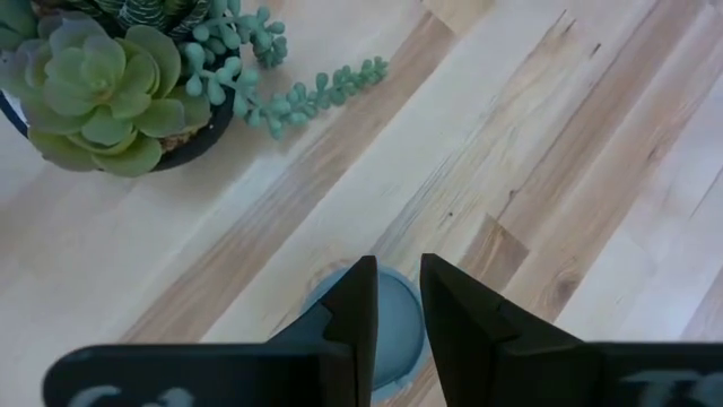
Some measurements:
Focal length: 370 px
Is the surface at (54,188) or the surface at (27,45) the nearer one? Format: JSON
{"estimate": "surface at (27,45)"}
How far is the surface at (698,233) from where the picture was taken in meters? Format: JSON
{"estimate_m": 0.276}
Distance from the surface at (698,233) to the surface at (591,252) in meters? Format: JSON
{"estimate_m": 0.095}
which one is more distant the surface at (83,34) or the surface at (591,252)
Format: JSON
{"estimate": "surface at (591,252)"}
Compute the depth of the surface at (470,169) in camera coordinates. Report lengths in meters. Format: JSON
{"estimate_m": 0.250}
